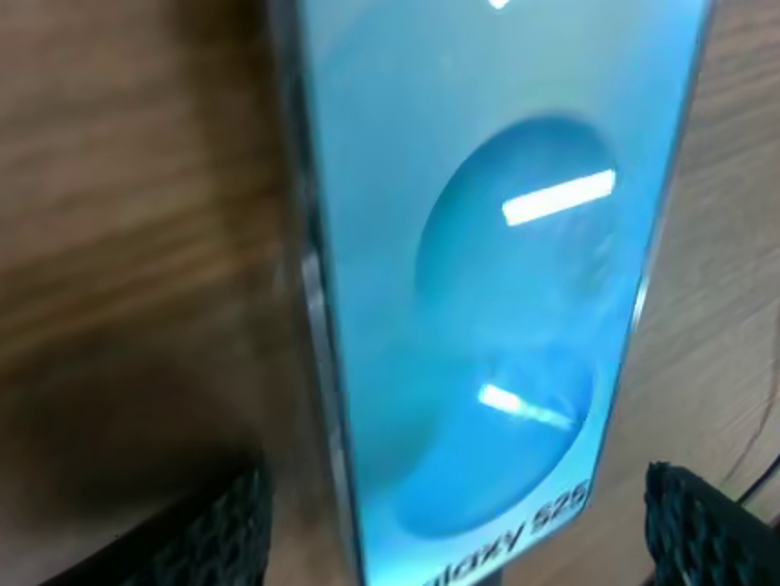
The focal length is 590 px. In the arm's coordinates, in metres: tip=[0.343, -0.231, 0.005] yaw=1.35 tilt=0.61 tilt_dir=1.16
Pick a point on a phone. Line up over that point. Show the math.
Phone: pixel (488, 80)
Where the gripper would land: (419, 441)
Offset right in the image ≈ 0.011 m
Offset up in the image ≈ 0.062 m
Image right, in the arm's axes = (cos(yaw), sin(yaw)) = (cos(1.35), sin(1.35)) = (0.219, 0.976)
Image up, in the arm's axes = (-sin(yaw), cos(yaw)) = (-0.976, 0.219)
Move = offset right × image right + offset up × image up = 0.011 × (0.219, 0.976) + 0.062 × (-0.976, 0.219) = (-0.058, 0.024) m
New position = tip + move = (0.343, -0.231) + (-0.058, 0.024) = (0.285, -0.207) m
Length of the move = √((-0.058)² + 0.024²) = 0.063 m
Already lined up (within 0.02 m)? 0.063 ≥ 0.02, so no
